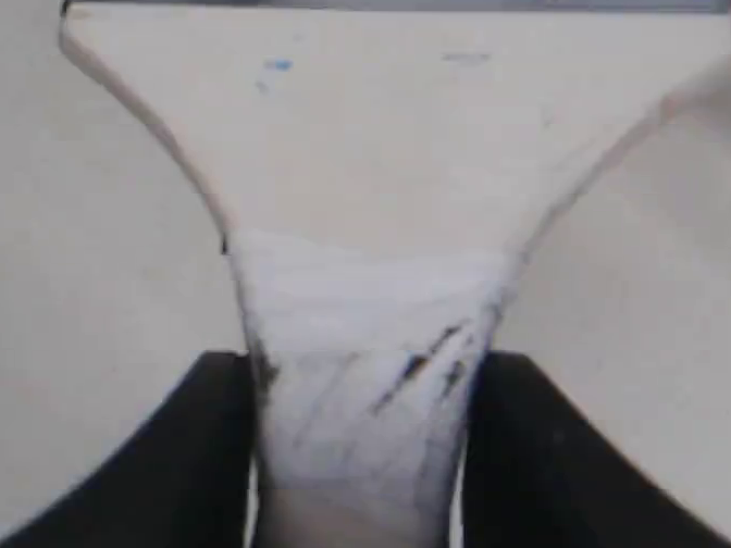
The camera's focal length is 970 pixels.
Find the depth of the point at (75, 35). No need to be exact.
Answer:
The camera is 11cm from the point at (75, 35).
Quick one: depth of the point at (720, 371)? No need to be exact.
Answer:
About 30cm.
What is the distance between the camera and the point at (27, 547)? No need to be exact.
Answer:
The depth is 7cm.
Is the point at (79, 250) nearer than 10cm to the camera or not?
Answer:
No
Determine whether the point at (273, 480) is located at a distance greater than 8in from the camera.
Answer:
No
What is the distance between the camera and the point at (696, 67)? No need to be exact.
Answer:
11cm.
